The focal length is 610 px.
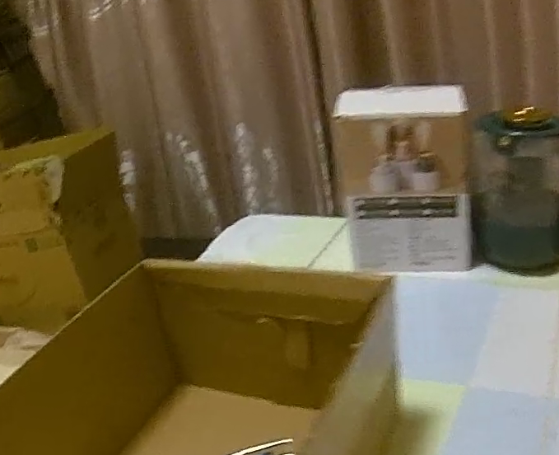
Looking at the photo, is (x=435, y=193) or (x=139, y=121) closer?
(x=435, y=193)

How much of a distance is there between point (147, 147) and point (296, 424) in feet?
5.112

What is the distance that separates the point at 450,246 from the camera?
2.152ft

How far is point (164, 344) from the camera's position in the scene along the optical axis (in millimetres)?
530

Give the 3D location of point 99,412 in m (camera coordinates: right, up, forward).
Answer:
(-0.143, -0.141, 0.454)

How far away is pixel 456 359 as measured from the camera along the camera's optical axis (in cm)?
52.7

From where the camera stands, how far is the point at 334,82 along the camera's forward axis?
5.052ft

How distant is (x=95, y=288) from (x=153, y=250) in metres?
0.600

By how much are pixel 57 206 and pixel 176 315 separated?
2.505 ft

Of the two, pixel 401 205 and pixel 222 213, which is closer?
pixel 401 205

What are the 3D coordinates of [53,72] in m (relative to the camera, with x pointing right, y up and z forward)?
(-0.744, 0.547, 1.941)

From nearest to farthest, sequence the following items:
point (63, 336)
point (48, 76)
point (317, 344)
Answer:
point (63, 336), point (317, 344), point (48, 76)

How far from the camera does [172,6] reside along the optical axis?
1.681 metres

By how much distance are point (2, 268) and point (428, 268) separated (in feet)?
3.255

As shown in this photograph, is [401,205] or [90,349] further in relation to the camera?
[401,205]

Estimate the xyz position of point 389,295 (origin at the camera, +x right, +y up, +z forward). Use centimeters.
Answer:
(7.4, -4.4, 40.7)

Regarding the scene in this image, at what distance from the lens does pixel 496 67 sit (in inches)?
55.38

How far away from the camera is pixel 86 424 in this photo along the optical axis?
0.441m

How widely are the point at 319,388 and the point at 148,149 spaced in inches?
61.05

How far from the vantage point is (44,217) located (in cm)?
119.6

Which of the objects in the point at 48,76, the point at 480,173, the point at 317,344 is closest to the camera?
the point at 317,344

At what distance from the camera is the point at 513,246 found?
0.633 metres

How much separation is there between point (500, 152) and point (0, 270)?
110.2 cm
